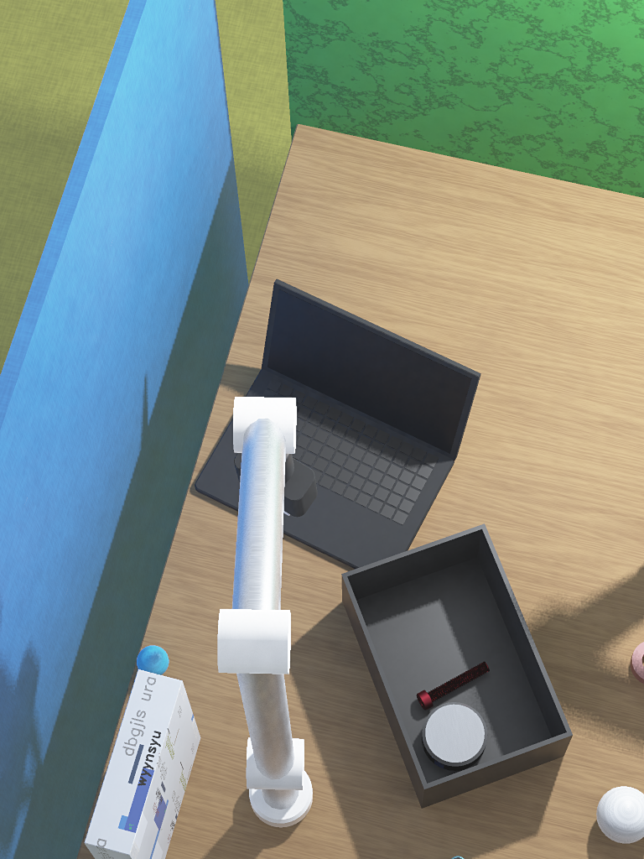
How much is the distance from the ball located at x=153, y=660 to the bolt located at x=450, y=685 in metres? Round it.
0.4m
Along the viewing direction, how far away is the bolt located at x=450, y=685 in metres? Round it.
2.6m
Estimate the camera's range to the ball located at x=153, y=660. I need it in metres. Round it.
2.6m
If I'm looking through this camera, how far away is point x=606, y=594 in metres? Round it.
2.7m
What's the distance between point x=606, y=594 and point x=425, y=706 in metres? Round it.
0.3m
